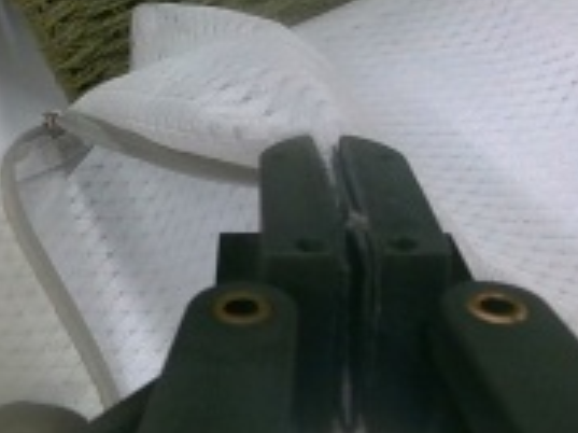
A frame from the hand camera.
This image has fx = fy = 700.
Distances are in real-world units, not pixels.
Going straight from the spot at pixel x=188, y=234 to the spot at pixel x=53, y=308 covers 2.0 inches.
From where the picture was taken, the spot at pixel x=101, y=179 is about 10.3 inches away.
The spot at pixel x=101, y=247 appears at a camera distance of 9.6 inches.
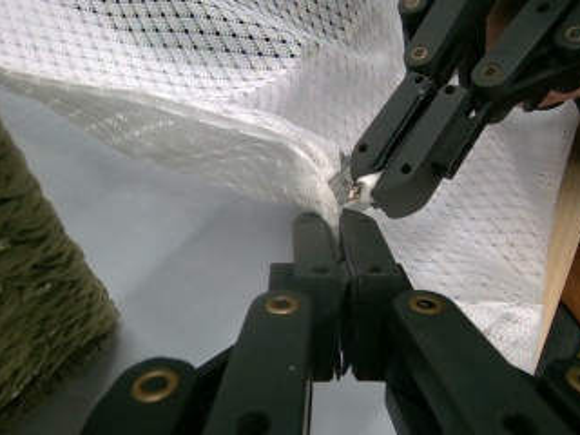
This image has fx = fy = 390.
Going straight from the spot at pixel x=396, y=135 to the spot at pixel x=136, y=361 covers 4.4 inches.
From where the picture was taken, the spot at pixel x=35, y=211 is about 2.6 inches away.
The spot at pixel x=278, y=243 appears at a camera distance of 6.6 inches.
